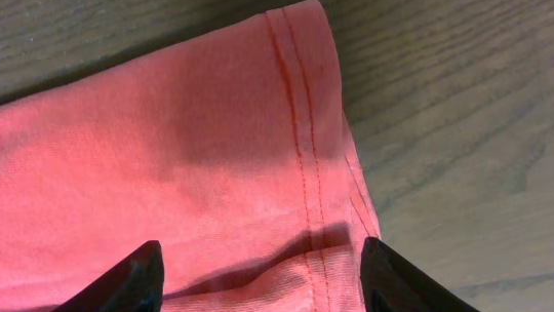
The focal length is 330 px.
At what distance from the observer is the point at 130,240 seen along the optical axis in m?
0.128

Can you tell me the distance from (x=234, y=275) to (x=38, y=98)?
0.326 ft

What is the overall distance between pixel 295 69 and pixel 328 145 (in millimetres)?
31

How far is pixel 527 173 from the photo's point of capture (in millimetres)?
154

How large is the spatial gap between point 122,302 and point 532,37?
0.577 ft

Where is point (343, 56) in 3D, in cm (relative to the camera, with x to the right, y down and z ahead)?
(2.6, -4.0, 13.3)

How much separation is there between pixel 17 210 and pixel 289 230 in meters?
0.100

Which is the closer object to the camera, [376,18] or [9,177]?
[9,177]

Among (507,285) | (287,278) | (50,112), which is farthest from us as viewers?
(507,285)

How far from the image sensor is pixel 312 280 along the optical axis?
131mm

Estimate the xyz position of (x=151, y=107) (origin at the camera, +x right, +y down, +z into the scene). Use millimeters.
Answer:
(-43, -17, 112)

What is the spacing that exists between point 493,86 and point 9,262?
0.671ft

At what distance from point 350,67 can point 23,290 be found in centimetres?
15.8

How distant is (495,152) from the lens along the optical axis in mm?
150

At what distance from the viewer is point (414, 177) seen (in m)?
0.147

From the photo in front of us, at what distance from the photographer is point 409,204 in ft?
0.491

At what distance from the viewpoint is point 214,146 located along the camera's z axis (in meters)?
0.118

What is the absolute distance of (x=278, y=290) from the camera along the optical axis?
0.130m

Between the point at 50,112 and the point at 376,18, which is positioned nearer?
the point at 50,112

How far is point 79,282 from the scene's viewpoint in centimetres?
13.0

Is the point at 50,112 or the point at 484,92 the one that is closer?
the point at 50,112

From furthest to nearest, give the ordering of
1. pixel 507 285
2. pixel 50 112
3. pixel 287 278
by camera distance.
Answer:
pixel 507 285
pixel 287 278
pixel 50 112

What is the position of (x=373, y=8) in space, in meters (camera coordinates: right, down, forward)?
(0.038, -0.058, 0.130)
